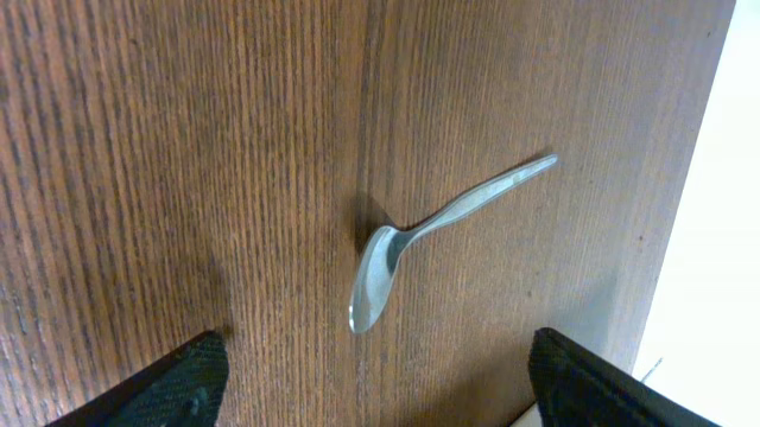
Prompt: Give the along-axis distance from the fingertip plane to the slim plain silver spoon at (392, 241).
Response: Still 4.5 centimeters.

